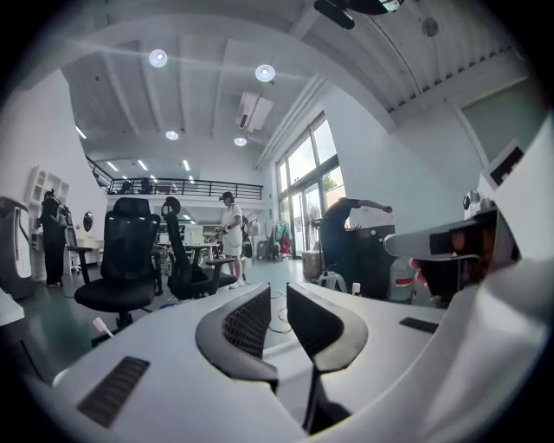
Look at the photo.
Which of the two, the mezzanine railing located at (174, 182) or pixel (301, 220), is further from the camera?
the mezzanine railing located at (174, 182)
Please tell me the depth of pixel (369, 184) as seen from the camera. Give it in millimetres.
2116 millimetres
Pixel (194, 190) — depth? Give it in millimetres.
5800 millimetres
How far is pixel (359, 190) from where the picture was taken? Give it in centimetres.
230.5 centimetres
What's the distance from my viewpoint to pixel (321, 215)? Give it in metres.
3.633 metres
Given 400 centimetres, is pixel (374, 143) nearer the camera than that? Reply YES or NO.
YES
